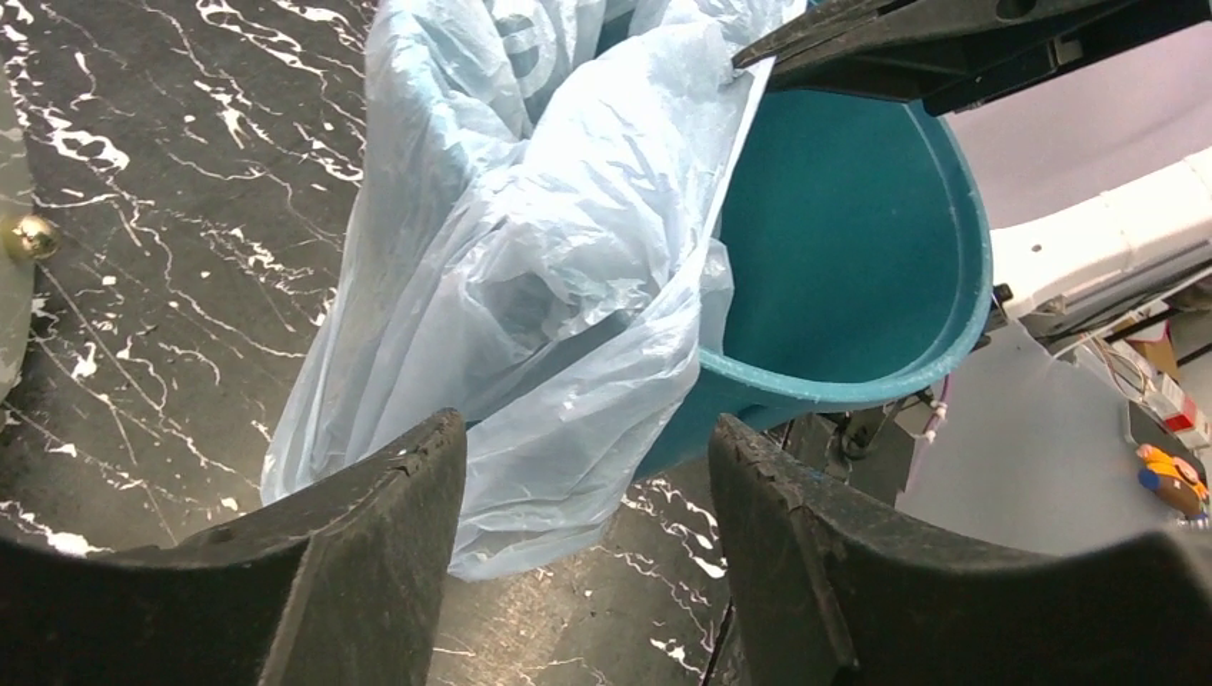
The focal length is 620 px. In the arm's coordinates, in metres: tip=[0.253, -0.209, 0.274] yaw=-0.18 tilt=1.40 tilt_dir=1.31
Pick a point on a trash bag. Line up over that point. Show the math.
Trash bag: at (528, 310)
Spot straight below the gripper: (585, 422)
Error right in the picture ≈ -0.018 m
Error up in the picture ≈ 0.022 m
Picture right, in the arm's axes = (cos(yaw), sin(yaw)) = (cos(-0.18), sin(-0.18)) = (0.984, -0.179)
Picture up, in the arm's axes = (-sin(yaw), cos(yaw)) = (0.179, 0.984)
Move = error right * picture right + error up * picture up = -0.018 * (0.984, -0.179) + 0.022 * (0.179, 0.984) = (-0.014, 0.025) m
Target = tip + move = (0.253, -0.209) + (-0.014, 0.025) = (0.239, -0.184) m
Length of the move = sqrt((-0.014)^2 + 0.025^2) = 0.029 m
Lined up before the move (within 0.02 m)? 0.029 >= 0.02, so no
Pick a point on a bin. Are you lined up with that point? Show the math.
Bin: at (852, 225)
Spot straight below the gripper: (585, 422)
Error right in the picture ≈ 0.162 m
Error up in the picture ≈ 0.146 m
Picture right, in the arm's axes = (cos(yaw), sin(yaw)) = (cos(-0.18), sin(-0.18)) = (0.984, -0.179)
Picture up, in the arm's axes = (-sin(yaw), cos(yaw)) = (0.179, 0.984)
Move = error right * picture right + error up * picture up = 0.162 * (0.984, -0.179) + 0.146 * (0.179, 0.984) = (0.186, 0.115) m
Target = tip + move = (0.253, -0.209) + (0.186, 0.115) = (0.439, -0.094) m
Length of the move = sqrt(0.186^2 + 0.115^2) = 0.219 m
Lined up (within 0.02 m)? 0.219 >= 0.02, so no
